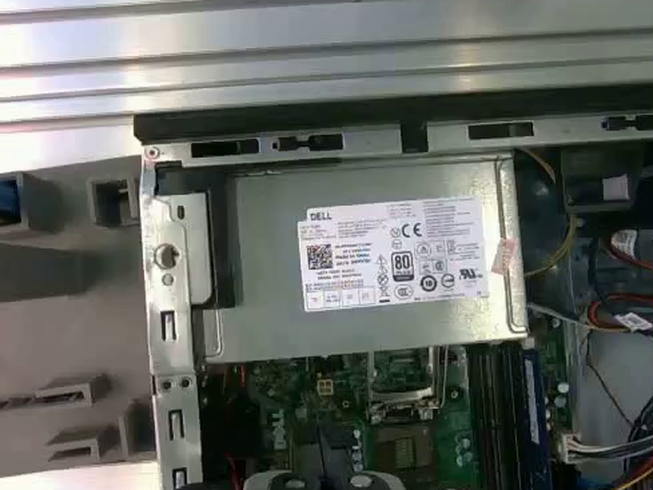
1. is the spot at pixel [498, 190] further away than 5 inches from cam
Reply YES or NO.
YES.
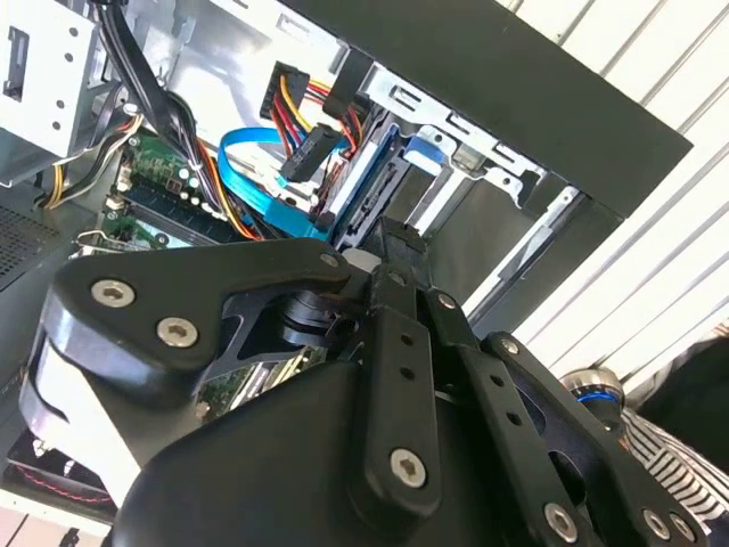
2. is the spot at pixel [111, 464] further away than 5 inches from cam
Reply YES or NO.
NO.
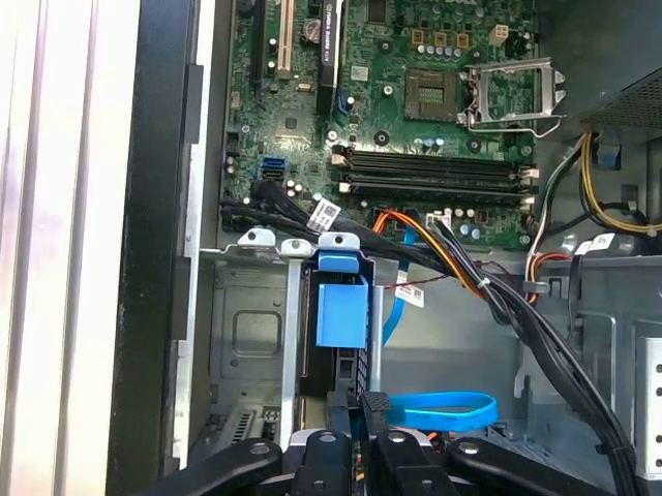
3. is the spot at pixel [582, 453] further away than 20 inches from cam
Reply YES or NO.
NO.
